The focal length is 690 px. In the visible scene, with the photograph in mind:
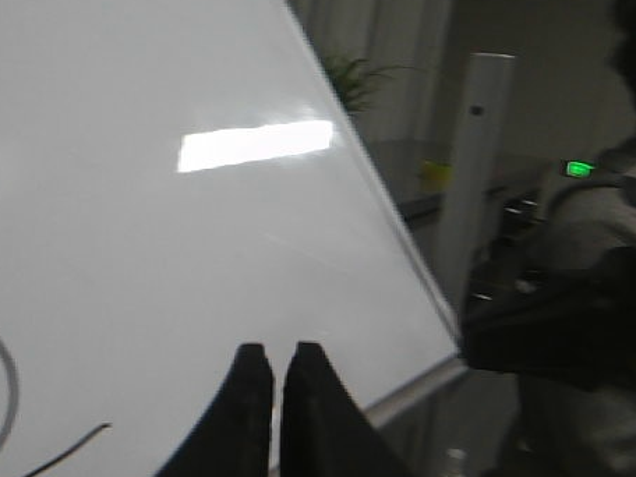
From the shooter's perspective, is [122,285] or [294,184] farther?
[294,184]

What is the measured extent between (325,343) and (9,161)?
26.6cm

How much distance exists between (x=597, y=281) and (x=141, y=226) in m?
0.274

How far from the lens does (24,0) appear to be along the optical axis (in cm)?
46.1

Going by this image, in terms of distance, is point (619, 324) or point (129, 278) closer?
point (619, 324)

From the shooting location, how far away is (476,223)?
732 mm

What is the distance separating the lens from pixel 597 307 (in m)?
0.363

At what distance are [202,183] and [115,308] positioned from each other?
14.3 centimetres

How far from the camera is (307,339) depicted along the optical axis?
20.49 inches

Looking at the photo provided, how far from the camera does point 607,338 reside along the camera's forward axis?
1.187 ft

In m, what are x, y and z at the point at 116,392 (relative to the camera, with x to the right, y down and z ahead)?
(-0.110, 0.084, 0.377)

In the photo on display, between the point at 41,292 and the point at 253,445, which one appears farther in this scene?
the point at 41,292

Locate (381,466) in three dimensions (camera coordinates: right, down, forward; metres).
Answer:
(0.007, 0.026, 0.080)

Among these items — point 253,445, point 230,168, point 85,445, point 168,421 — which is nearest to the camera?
point 253,445

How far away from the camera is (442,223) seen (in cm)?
74.1

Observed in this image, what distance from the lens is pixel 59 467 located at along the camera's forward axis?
337 mm

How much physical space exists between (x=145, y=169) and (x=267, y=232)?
0.116 m

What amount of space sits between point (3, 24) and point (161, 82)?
126 mm

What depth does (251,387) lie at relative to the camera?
9.5 centimetres

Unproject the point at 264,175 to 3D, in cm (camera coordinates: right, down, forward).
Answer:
(-4.5, -5.4, 57.8)

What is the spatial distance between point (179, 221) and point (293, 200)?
0.141m

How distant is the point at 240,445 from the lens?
0.268ft

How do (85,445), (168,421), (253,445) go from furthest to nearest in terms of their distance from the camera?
(168,421) → (85,445) → (253,445)
